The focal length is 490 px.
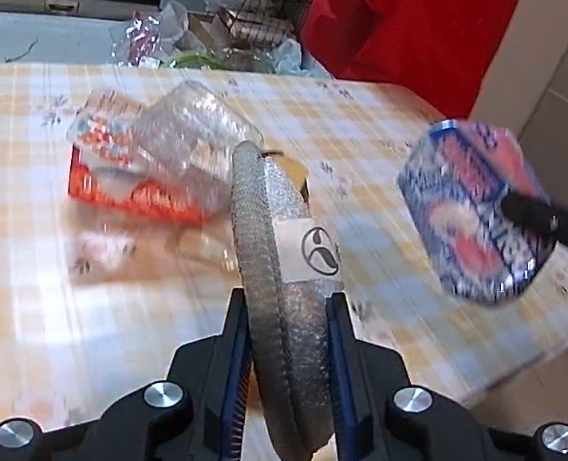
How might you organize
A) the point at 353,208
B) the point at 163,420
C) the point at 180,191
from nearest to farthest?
1. the point at 163,420
2. the point at 180,191
3. the point at 353,208

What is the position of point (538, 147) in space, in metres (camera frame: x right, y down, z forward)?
(0.652, -0.200, 1.126)

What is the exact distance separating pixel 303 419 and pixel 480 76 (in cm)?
90.1

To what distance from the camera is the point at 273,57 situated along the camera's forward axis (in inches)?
63.28

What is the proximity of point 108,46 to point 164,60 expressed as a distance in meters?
0.500

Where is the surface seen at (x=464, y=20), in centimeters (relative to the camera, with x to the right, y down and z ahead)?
(33.6, -38.1, 80.2)

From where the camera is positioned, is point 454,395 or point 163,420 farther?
point 454,395

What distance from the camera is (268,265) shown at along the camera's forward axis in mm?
116

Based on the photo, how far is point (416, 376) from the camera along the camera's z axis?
0.415 m

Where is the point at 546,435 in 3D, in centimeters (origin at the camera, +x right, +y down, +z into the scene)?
(4.3, 3.5, 6.9)

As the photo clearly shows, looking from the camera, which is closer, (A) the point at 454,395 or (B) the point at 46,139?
(A) the point at 454,395

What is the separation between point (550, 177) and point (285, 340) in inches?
48.47

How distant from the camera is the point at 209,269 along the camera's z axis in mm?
440

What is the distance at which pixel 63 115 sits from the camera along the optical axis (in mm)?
540

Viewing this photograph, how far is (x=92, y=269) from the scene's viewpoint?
1.296 ft

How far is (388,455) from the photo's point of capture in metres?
0.074

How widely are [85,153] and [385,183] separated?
38.6 cm

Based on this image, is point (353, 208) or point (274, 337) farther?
point (353, 208)

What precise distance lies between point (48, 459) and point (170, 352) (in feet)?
1.002

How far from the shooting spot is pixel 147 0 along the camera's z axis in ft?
6.458

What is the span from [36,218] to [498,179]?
0.386m

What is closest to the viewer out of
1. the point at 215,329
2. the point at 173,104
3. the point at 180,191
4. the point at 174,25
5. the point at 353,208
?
the point at 215,329

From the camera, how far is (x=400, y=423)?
0.258 feet
